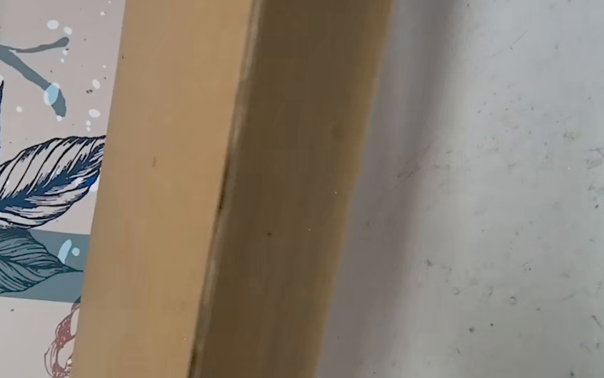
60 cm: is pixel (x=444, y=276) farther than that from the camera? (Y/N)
N.
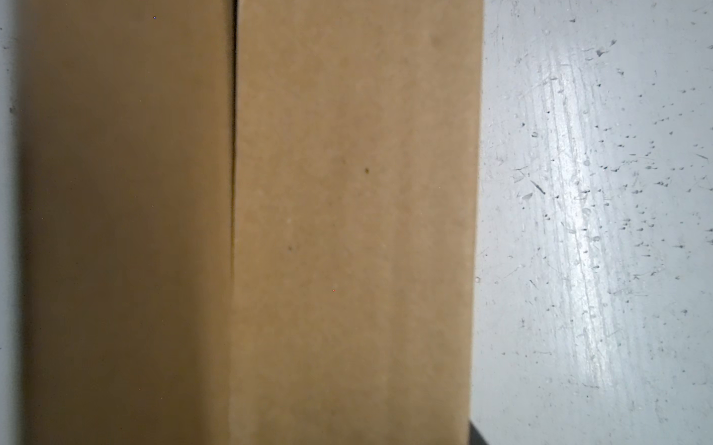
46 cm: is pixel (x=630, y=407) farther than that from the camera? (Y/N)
N.
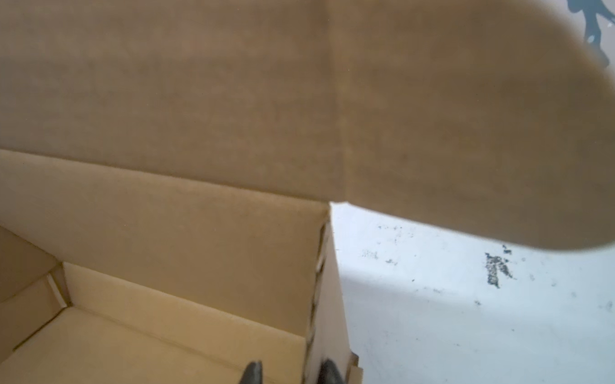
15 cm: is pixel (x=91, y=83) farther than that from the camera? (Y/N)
N.
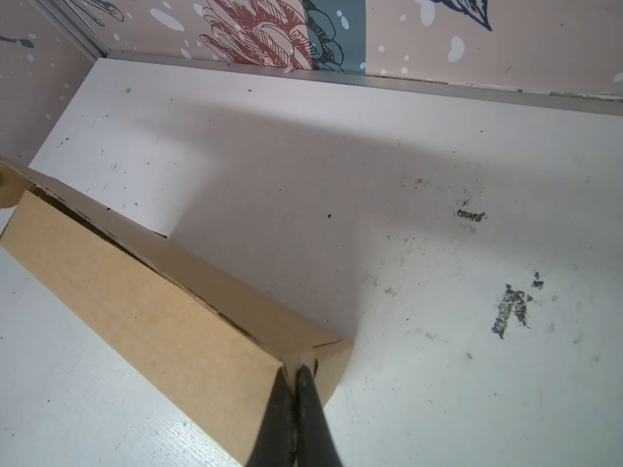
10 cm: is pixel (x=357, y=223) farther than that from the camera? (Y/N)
Y.
